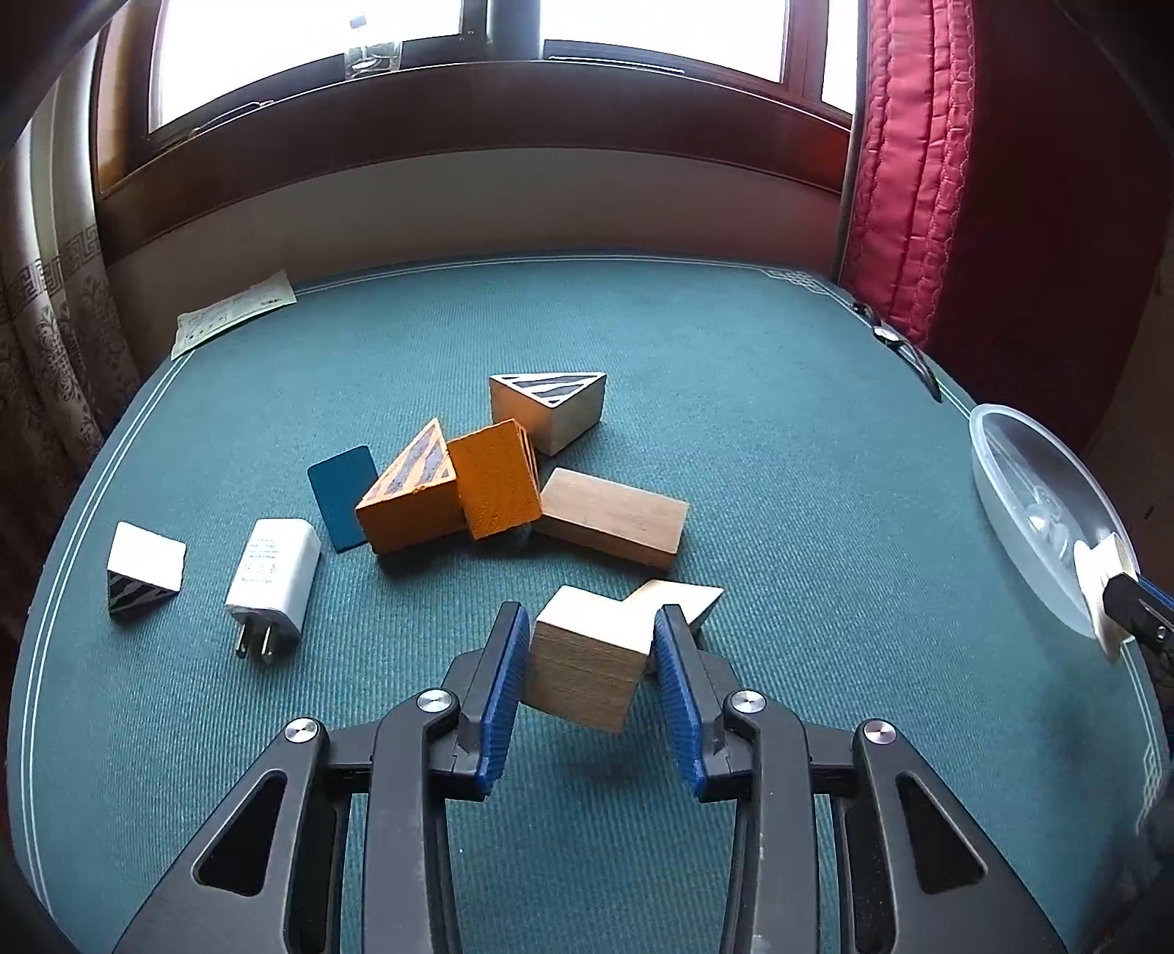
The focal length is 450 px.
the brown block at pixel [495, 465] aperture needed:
3.2 cm
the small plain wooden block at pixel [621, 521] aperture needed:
3.0 cm
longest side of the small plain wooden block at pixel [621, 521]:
5.7 cm
